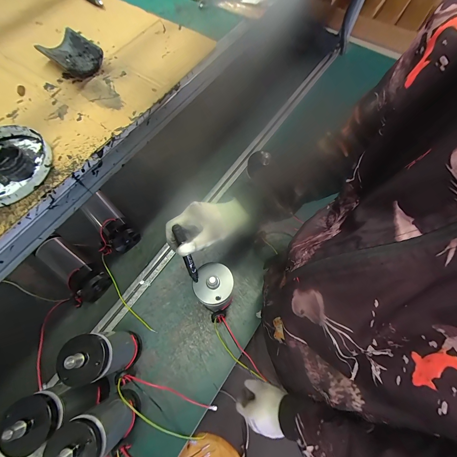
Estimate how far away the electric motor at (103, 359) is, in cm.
50.0
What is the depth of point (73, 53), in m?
0.404
